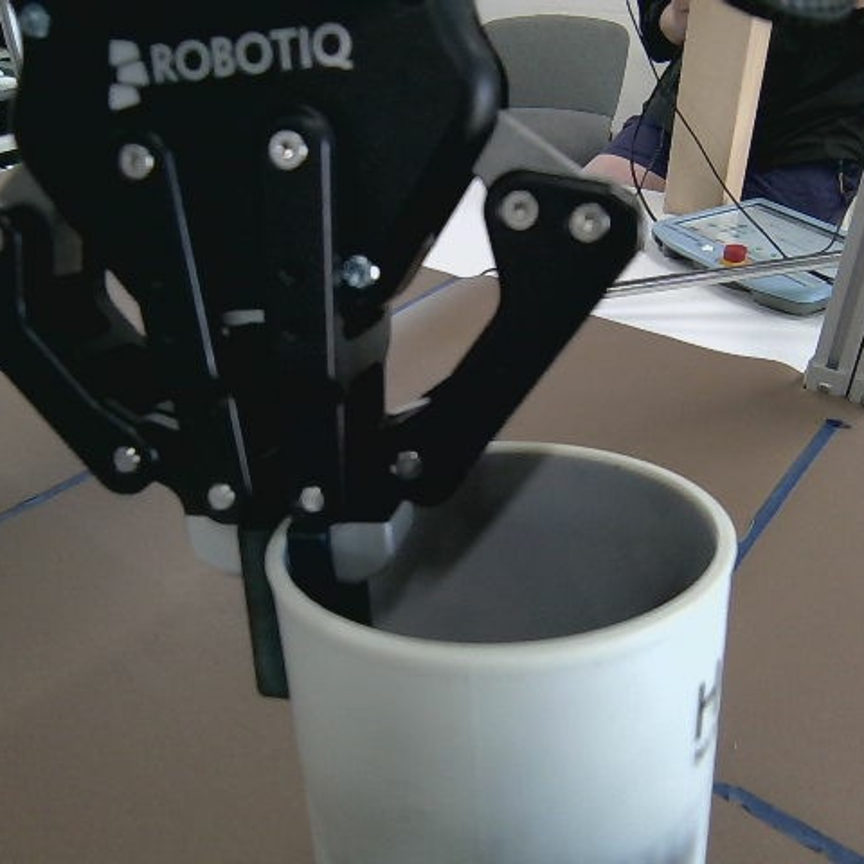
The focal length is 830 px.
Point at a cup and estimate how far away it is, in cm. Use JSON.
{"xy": [519, 715], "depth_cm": 11.0}
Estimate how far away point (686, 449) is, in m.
0.608
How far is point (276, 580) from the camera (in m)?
0.159
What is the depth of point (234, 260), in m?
0.146
